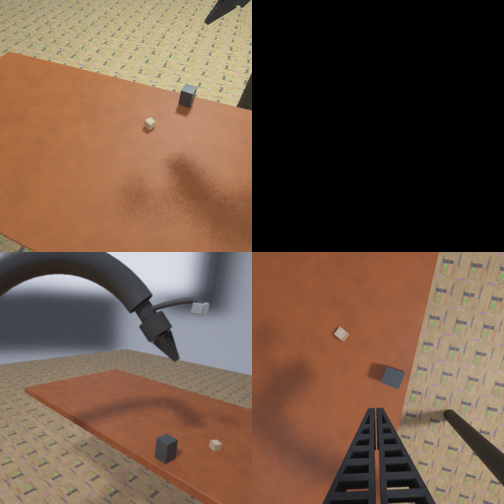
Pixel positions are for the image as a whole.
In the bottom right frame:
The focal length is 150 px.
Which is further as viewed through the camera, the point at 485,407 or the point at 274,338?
the point at 485,407

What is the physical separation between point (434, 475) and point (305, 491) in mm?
1100

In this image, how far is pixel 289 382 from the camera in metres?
0.45

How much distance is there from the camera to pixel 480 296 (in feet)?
3.35

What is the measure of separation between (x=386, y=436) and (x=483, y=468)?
1504 mm

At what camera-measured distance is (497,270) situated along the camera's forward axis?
989 millimetres

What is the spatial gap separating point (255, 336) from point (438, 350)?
1055mm

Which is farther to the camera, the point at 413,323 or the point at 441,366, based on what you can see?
the point at 441,366

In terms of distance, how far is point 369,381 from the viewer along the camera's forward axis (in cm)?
42.4

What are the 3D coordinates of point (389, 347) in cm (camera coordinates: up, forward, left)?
(8.6, 40.6, -3.1)

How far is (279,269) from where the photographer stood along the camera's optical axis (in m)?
0.42

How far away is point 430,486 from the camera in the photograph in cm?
122.6

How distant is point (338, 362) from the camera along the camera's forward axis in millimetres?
428

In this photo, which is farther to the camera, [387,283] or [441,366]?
[441,366]

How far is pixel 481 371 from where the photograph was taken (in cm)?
107.6

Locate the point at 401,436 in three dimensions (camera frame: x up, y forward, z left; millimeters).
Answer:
(-485, 1206, -191)

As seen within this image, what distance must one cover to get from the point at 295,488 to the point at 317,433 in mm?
222
